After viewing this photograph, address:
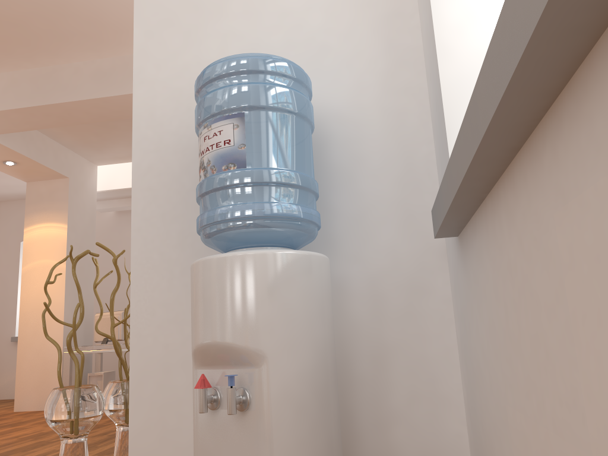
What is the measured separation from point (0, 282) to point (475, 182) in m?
9.91

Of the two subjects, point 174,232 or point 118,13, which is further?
point 118,13

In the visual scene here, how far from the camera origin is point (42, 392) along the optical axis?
6.57 meters

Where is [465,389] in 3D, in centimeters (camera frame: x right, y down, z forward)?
(49, 49, 159)

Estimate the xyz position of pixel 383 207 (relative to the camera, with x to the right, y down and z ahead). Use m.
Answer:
(0.27, -0.07, 1.82)

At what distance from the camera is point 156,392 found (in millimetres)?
1811

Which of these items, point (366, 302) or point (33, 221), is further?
point (33, 221)

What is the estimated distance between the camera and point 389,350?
5.65 ft

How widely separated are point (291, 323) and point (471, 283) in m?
0.47

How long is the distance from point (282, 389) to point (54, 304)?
20.8ft

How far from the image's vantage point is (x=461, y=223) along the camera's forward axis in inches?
51.1

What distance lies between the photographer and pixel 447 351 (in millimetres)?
1694

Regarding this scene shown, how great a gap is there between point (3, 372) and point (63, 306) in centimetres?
309

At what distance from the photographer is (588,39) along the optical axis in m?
0.49

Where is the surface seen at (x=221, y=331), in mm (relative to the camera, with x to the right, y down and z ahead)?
(-212, 266, 1360)

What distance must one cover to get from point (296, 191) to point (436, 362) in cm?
72

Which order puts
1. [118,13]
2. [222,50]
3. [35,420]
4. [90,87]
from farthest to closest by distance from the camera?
[35,420], [90,87], [118,13], [222,50]

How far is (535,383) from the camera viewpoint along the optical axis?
819mm

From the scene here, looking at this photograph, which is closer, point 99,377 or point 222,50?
point 222,50

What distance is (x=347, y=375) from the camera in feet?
5.66

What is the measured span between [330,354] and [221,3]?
1447 mm

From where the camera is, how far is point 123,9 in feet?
14.2

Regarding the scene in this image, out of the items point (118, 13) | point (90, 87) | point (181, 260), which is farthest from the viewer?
point (90, 87)
